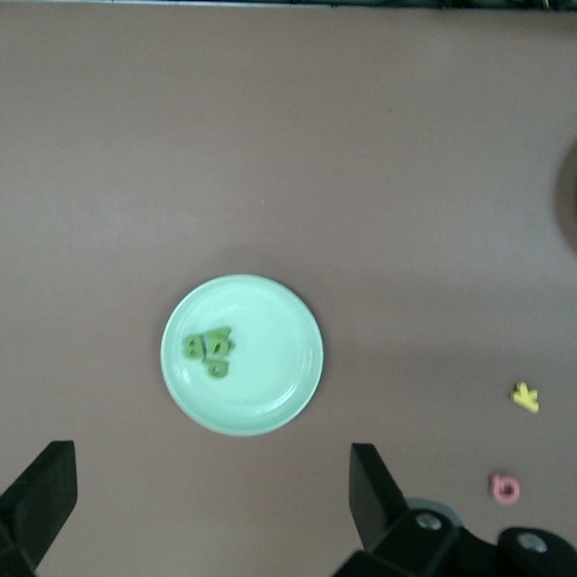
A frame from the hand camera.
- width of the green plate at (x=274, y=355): 20.0 centimetres.
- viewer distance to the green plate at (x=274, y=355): 59.1 centimetres.
